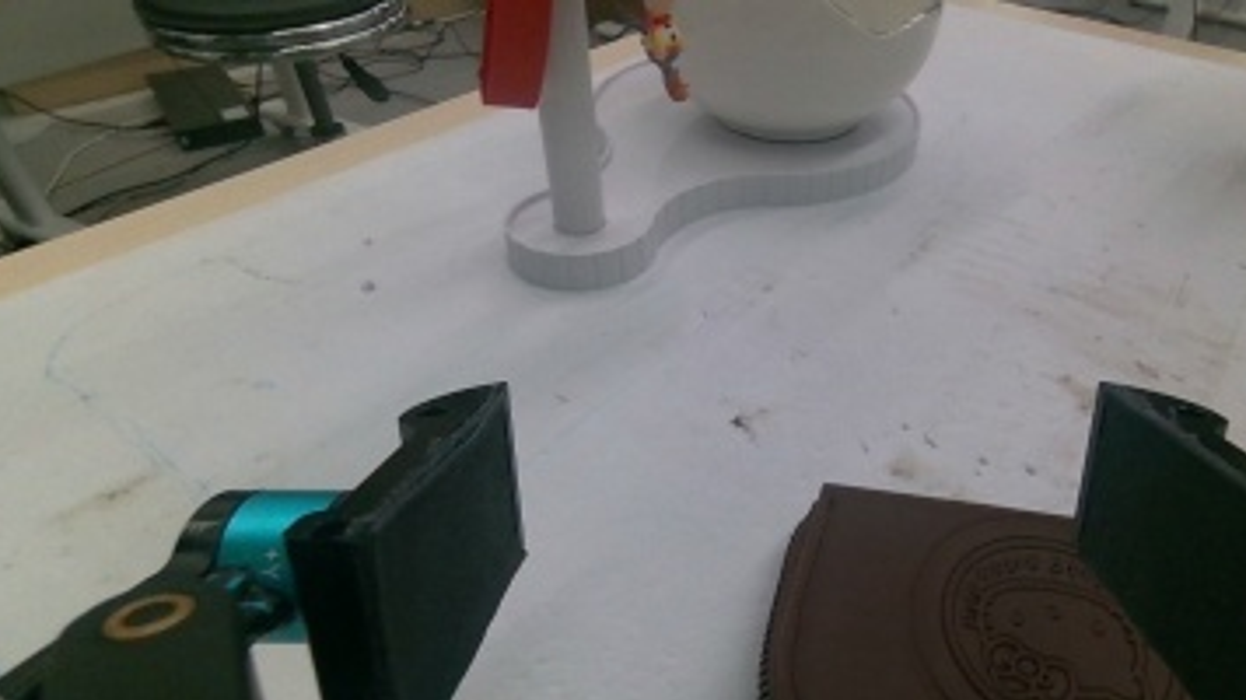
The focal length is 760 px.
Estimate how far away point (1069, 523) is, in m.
0.18
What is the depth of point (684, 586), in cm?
19.4
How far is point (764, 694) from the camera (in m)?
0.15
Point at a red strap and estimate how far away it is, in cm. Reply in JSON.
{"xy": [516, 89], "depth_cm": 23.8}
